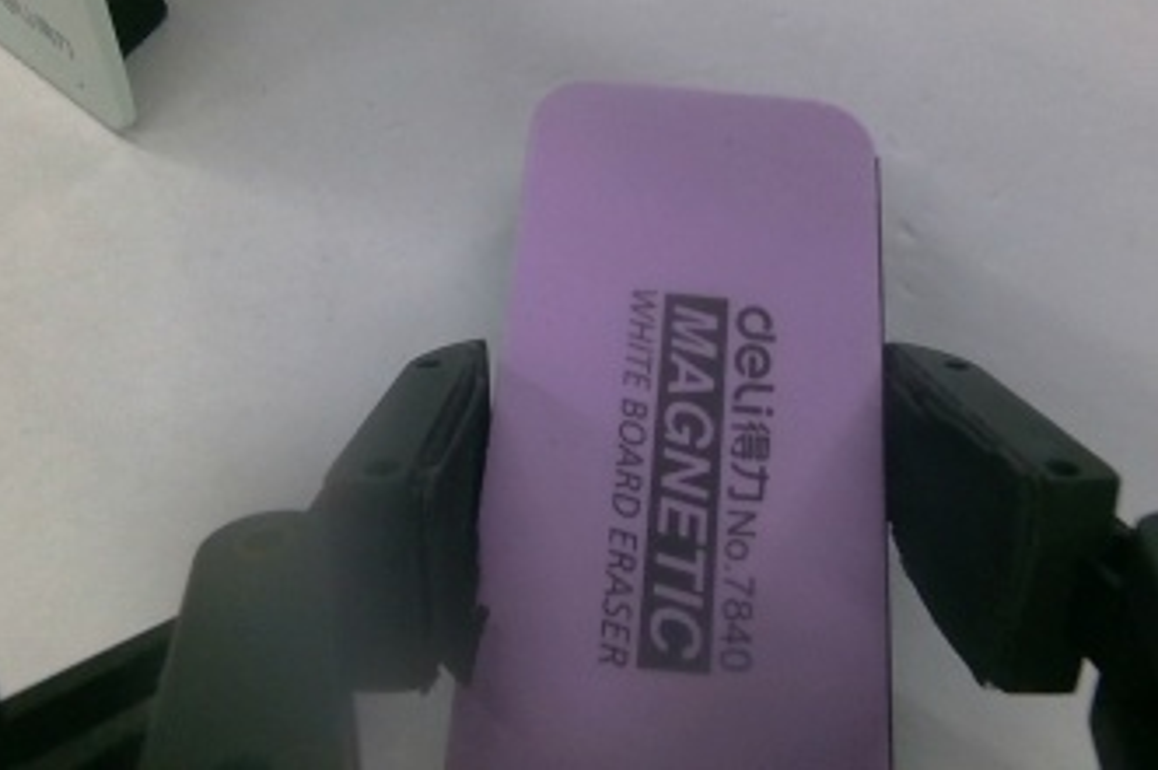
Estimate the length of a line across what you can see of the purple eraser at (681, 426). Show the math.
Physical size ≈ 4.1 cm
Endpoints: (495, 426), (879, 426)
Size in the image = 879 - 495 = 384 px
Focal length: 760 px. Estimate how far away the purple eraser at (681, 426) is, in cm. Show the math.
Depth = focal length * physical size / size in the image = 760 * 4.1 / 384 = 8.1 cm
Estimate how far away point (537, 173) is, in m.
0.089
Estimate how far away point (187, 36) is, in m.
0.141
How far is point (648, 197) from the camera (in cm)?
8.8
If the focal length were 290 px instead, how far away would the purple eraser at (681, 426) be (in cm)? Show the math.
Depth = focal length * physical size / size in the image = 290 * 4.1 / 384 = 3.1 cm
